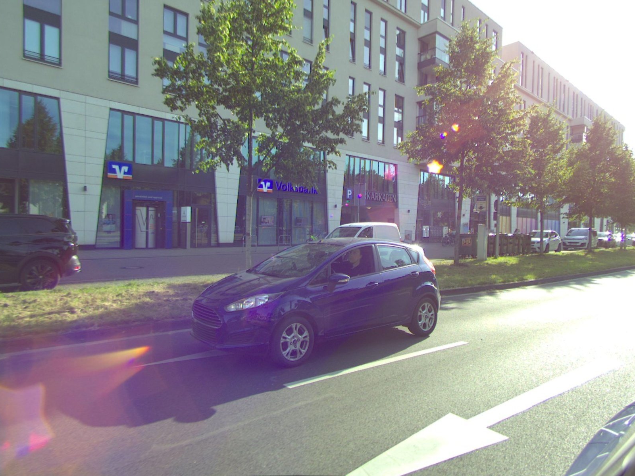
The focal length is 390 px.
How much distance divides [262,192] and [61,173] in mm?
11449

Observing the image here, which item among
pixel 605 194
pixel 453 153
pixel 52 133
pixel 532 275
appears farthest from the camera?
pixel 605 194

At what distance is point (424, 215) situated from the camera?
38.8 m

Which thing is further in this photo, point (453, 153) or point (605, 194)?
point (605, 194)

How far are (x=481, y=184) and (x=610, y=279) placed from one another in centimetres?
536

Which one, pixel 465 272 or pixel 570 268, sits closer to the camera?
pixel 465 272

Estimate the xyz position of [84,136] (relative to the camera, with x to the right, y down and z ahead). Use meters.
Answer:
(-11.22, -4.68, 18.33)

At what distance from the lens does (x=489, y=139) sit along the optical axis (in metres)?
15.2

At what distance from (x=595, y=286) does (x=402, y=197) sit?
24.1 meters

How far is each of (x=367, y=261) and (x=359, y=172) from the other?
2667 centimetres

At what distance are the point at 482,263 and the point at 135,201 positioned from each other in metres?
17.2

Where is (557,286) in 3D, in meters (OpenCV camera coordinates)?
(7.26, 1.42, 12.36)

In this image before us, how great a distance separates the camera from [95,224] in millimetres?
18803

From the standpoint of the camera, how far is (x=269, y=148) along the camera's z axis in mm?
9123

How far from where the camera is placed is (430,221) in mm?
39357

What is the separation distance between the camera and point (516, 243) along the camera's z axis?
2442 cm

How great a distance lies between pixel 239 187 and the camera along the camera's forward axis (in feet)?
80.2

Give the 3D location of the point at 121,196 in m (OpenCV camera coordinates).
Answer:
(-10.13, -2.04, 19.81)

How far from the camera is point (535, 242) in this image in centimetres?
2904

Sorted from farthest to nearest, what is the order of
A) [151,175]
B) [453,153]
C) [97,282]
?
[151,175], [453,153], [97,282]

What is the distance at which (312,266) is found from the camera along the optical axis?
531cm

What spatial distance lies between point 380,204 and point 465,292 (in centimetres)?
2364
